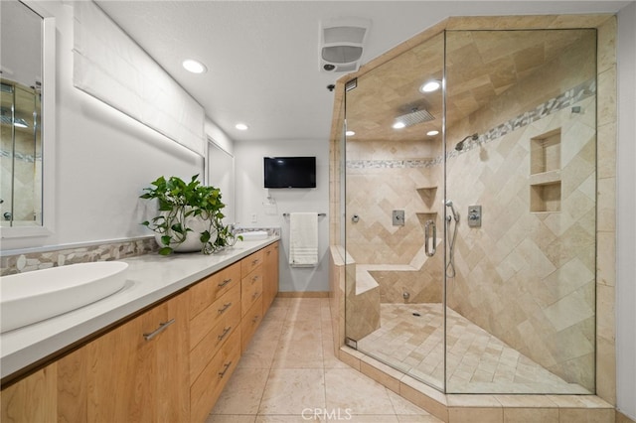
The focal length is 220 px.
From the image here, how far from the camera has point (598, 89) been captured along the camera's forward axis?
121cm

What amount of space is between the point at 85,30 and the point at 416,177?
2.87m

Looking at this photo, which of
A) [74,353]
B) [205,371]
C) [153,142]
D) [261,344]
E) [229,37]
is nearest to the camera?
[74,353]

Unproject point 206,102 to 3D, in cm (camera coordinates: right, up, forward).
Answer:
(-103, 100, 201)

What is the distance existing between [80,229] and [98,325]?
812 millimetres

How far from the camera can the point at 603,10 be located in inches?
44.3

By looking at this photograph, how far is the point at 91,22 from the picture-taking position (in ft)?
3.50

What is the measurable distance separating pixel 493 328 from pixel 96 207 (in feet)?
9.46

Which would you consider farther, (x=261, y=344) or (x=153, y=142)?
(x=261, y=344)

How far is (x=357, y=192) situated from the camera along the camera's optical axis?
267cm

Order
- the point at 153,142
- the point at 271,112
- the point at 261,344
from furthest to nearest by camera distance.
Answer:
the point at 271,112
the point at 261,344
the point at 153,142

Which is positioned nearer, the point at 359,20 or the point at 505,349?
the point at 359,20

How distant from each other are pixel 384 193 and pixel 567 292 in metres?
1.73

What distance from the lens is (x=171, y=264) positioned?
112 cm

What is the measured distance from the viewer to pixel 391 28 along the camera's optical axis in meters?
1.21

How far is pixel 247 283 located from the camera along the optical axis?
5.40ft

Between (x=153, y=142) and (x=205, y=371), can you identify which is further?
(x=153, y=142)

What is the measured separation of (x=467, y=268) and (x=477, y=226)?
0.41m

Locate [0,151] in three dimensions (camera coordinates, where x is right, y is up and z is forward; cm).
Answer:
(-116, 22, 79)

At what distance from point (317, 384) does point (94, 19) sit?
2.37 metres

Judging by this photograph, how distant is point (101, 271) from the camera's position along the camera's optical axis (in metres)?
0.84

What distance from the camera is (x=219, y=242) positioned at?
154 cm

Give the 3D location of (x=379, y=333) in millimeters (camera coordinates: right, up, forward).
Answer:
(523, -1043, 1867)
